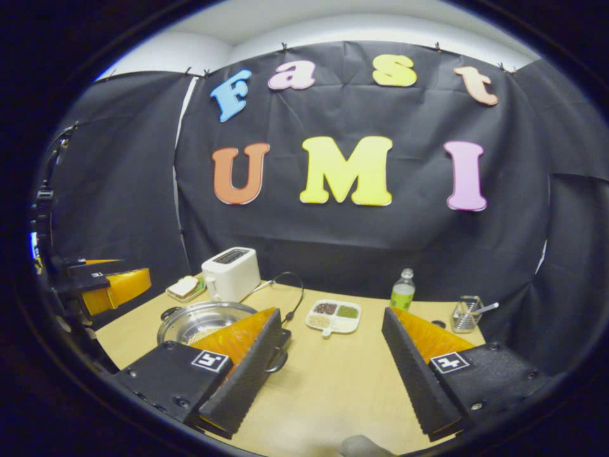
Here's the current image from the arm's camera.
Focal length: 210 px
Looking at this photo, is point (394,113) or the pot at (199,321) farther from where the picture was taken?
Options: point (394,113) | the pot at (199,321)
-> point (394,113)
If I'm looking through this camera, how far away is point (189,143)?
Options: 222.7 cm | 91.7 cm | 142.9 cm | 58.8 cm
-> 91.7 cm
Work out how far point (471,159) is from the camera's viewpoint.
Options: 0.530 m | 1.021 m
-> 0.530 m
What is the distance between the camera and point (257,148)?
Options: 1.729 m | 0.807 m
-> 0.807 m
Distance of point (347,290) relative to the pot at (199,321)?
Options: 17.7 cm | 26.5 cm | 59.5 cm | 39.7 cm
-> 59.5 cm
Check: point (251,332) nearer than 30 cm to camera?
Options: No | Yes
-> Yes
